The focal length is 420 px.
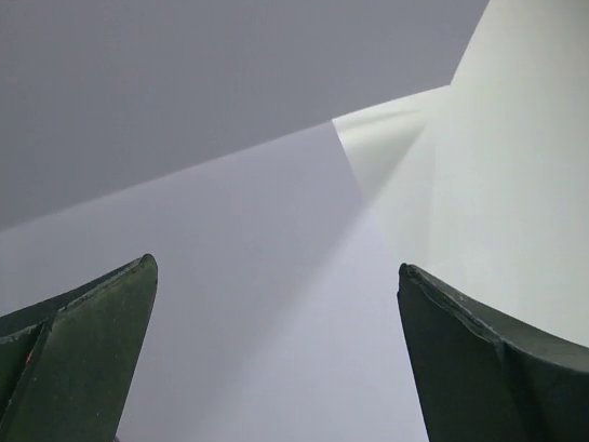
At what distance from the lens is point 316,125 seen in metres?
1.08

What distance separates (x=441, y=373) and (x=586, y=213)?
46.60 inches

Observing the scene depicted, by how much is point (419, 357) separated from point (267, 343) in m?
0.82

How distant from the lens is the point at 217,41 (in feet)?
2.41

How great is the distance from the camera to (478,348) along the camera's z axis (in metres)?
0.09

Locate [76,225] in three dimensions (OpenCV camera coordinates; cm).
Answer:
(-52.6, 1.0, 101.1)

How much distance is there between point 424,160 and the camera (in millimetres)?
1131

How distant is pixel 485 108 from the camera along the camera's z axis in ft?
3.87

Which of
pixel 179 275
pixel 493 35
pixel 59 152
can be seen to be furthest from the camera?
pixel 493 35

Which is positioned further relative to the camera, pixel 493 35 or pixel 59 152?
pixel 493 35

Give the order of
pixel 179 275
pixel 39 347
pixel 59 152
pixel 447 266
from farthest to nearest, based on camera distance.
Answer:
1. pixel 447 266
2. pixel 179 275
3. pixel 59 152
4. pixel 39 347

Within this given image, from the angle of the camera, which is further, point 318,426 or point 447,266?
point 447,266

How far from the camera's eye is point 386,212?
107.9 cm

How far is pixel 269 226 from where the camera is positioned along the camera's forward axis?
1.00m

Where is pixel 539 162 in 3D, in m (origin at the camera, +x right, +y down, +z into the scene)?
(0.651, -0.155, 1.115)

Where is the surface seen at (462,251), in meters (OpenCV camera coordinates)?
(0.412, 0.074, 1.039)

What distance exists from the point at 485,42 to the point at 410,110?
0.34m

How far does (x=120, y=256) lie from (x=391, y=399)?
0.68 metres

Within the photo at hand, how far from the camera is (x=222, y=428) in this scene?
847 mm

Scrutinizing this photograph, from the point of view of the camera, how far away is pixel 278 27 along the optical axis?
750 millimetres

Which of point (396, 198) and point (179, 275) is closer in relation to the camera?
point (179, 275)

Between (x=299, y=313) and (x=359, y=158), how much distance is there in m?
0.46

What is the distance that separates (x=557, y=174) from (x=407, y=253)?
461mm
